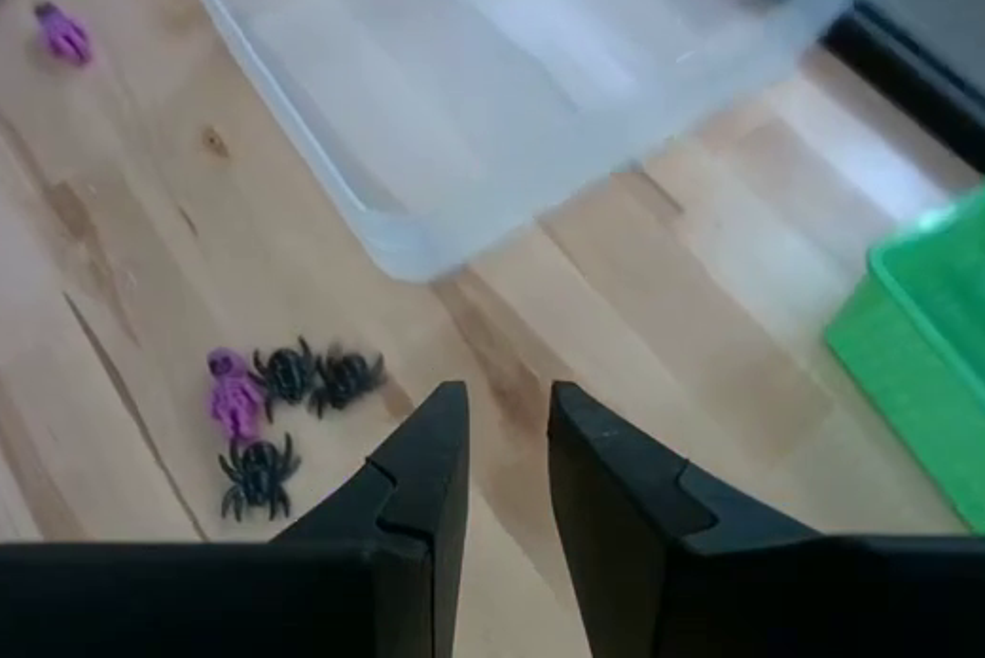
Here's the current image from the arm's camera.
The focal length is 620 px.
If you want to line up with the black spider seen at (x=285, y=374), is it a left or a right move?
Left

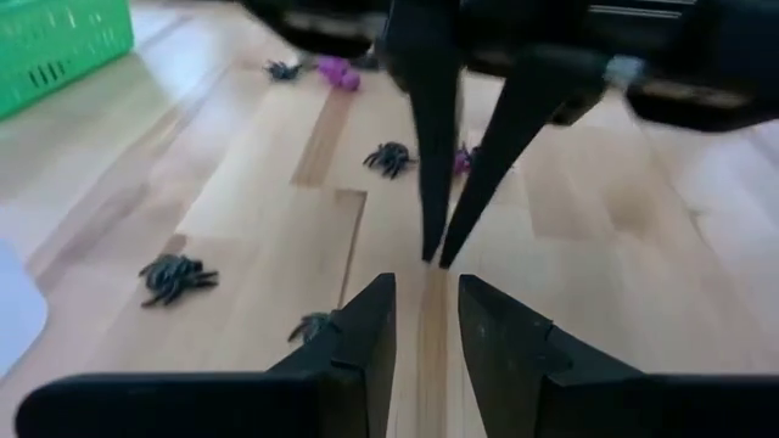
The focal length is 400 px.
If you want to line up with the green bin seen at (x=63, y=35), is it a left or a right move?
Left

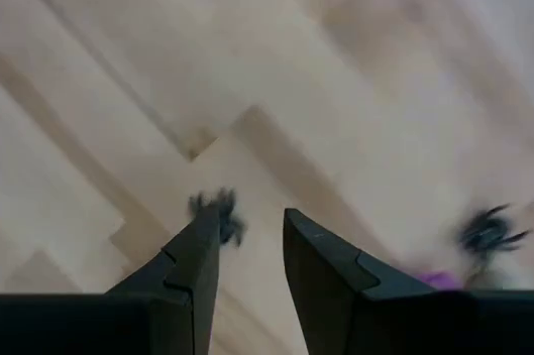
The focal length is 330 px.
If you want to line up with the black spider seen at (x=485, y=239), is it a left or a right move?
Right

